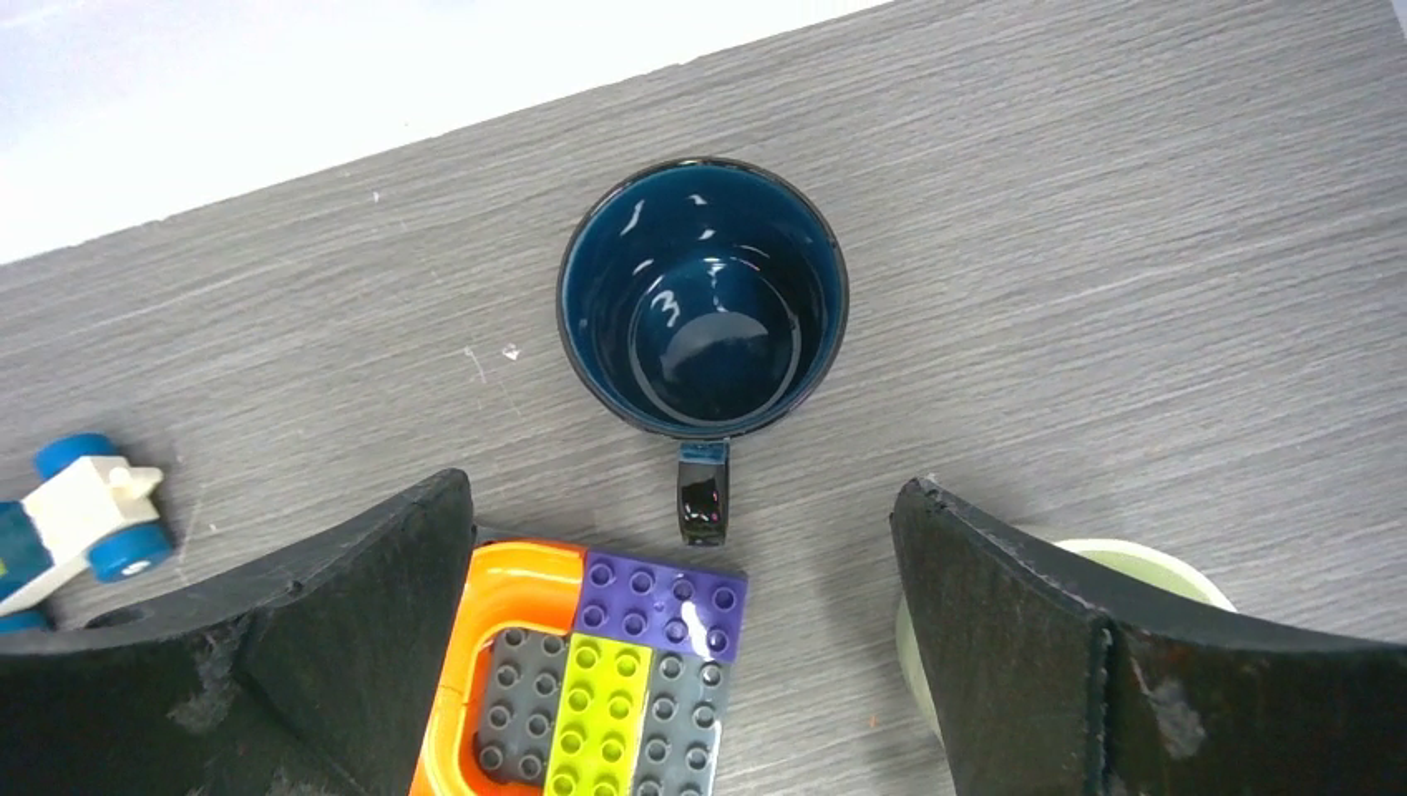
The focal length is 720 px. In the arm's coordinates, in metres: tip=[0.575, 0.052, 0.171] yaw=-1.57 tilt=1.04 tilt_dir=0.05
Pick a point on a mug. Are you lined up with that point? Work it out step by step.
Mug: pixel (701, 281)
Where the gripper would land if it went straight down: (704, 504)
Error right in the image: about -0.005 m
Error up in the image: about 0.094 m
Image right, in the arm's axes = (cos(yaw), sin(yaw)) = (cos(-1.57), sin(-1.57)) = (0.001, -1.000)
Image up, in the arm's axes = (-sin(yaw), cos(yaw)) = (1.000, 0.001)
Move = error right * image right + error up * image up = -0.005 * (0.001, -1.000) + 0.094 * (1.000, 0.001) = (0.094, 0.005) m
Target = tip + move = (0.575, 0.052) + (0.094, 0.005) = (0.669, 0.057) m
Distance to move = sqrt(0.094^2 + 0.005^2) = 0.094 m
Lined up (within 0.02 m)? 0.094 >= 0.02, so no
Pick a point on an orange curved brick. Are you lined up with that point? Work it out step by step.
Orange curved brick: pixel (525, 572)
Where the gripper would land if it went straight down: (704, 504)
Error right in the image: about -0.072 m
Error up in the image: about -0.024 m
Image right, in the arm's axes = (cos(yaw), sin(yaw)) = (cos(-1.57), sin(-1.57)) = (0.001, -1.000)
Image up, in the arm's axes = (-sin(yaw), cos(yaw)) = (1.000, 0.001)
Move = error right * image right + error up * image up = -0.072 * (0.001, -1.000) + (-0.024) * (1.000, 0.001) = (-0.024, 0.072) m
Target = tip + move = (0.575, 0.052) + (-0.024, 0.072) = (0.551, 0.124) m
Distance to move = sqrt((-0.024)^2 + 0.072^2) = 0.076 m
Lined up (within 0.02 m)? 0.076 >= 0.02, so no
